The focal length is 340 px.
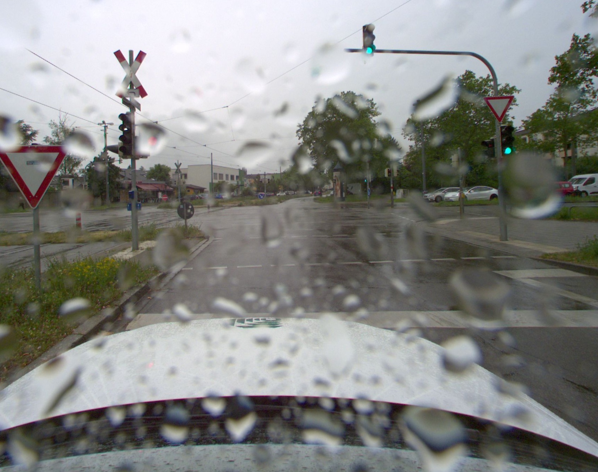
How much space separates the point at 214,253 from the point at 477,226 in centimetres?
992

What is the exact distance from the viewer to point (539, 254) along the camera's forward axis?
8.21 meters

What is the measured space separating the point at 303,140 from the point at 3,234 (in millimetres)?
46499

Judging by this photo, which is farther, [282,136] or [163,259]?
[282,136]

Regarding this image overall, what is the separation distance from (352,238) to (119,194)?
208 feet

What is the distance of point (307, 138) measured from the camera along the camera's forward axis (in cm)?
4957

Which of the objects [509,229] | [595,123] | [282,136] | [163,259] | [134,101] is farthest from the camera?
[595,123]

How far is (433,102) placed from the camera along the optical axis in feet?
33.9

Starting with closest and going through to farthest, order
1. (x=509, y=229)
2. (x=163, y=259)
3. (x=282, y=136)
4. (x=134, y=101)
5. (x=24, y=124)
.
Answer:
(x=134, y=101) < (x=163, y=259) < (x=509, y=229) < (x=282, y=136) < (x=24, y=124)

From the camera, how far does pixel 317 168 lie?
5868cm

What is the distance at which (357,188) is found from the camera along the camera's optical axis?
80170mm

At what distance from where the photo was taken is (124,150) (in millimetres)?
8115

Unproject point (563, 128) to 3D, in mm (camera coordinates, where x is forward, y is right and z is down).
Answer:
(41941, 29233, -12175)

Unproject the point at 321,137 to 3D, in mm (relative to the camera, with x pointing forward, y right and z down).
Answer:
(49259, 3037, -14240)

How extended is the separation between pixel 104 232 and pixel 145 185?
168 feet

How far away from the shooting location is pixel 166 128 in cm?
859

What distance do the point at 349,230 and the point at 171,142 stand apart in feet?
22.9

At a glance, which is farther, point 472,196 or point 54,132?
point 54,132

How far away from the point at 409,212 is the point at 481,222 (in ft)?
21.2

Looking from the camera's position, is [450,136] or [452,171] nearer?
[450,136]

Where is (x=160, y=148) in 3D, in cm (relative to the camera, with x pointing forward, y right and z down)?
(864, -380, -232)

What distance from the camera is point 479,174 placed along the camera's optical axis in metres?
58.6

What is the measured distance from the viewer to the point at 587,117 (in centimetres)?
4016
